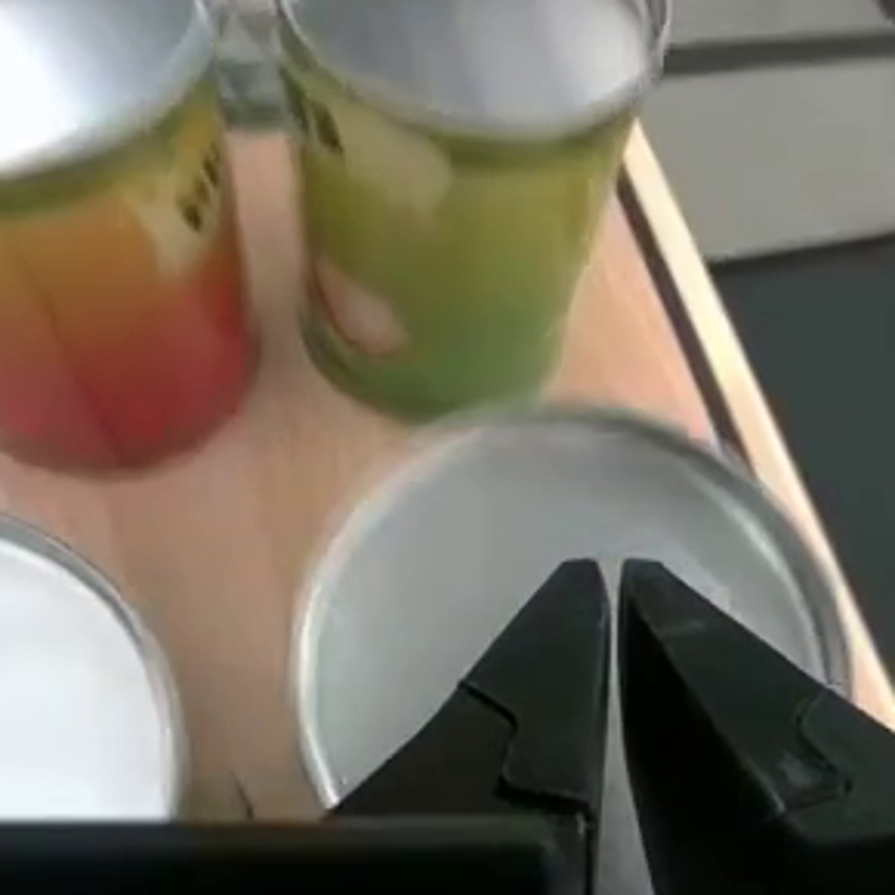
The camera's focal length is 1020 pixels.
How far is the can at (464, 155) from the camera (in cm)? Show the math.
True size ≈ 5.4 cm
Edges: (300, 155), (618, 155)
Size in pixels = 618 − 300 = 318 px
Distance from the camera = focal length × true size ÷ size in pixels = 1020 × 5.4 ÷ 318 = 17.3 cm
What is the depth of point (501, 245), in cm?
18.0
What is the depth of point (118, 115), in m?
0.15
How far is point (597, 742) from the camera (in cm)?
6.9
